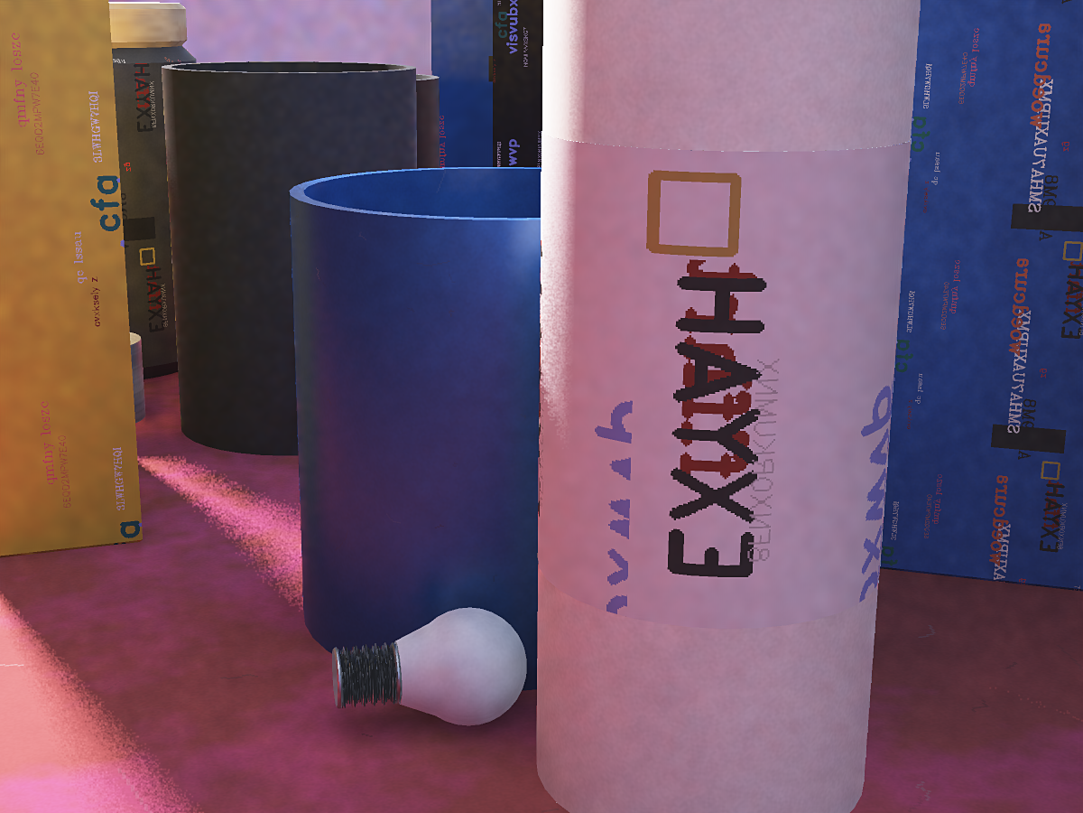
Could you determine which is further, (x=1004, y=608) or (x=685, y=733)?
(x=1004, y=608)

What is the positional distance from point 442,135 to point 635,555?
18.54 inches

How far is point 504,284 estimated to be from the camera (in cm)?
28.6

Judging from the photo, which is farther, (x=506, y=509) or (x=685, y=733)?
(x=506, y=509)

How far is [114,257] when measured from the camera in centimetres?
36.9

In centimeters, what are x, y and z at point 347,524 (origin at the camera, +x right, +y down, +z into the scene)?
(-4.0, 2.4, 31.1)

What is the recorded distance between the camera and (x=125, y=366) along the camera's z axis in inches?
14.81

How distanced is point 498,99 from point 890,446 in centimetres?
26.2

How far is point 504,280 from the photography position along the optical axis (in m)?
0.286

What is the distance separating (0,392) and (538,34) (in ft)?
0.890

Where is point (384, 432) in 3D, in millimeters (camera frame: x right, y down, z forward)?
(-31, 5, 300)

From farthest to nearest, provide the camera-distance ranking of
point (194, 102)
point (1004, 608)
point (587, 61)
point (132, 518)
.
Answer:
1. point (194, 102)
2. point (132, 518)
3. point (1004, 608)
4. point (587, 61)

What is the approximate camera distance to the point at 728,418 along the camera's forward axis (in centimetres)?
23.1

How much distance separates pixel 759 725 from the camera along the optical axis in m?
0.245

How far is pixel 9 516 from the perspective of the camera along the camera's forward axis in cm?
37.5

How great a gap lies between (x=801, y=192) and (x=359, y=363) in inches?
4.30

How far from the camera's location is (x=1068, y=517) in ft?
1.177
